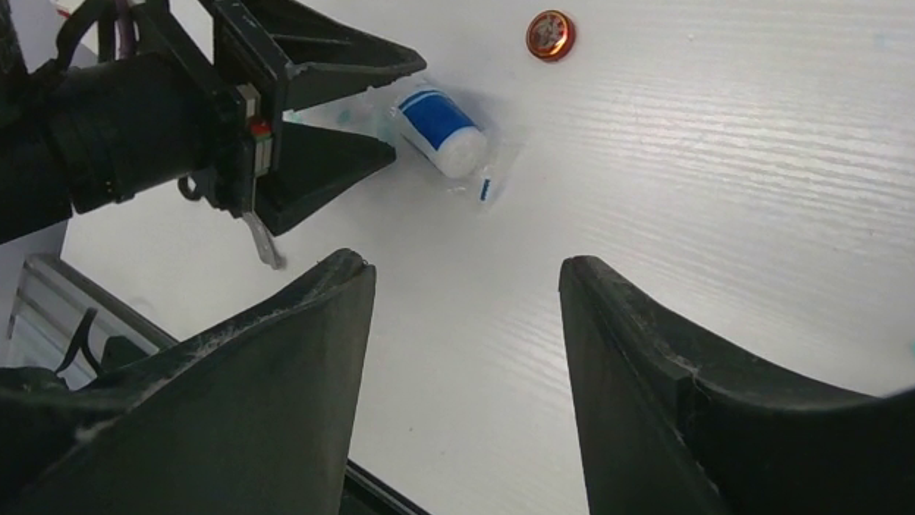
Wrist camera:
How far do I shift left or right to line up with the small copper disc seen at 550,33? Maybe 4.1cm to the right.
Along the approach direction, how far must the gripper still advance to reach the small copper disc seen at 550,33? The small copper disc seen at 550,33: 19.2cm.
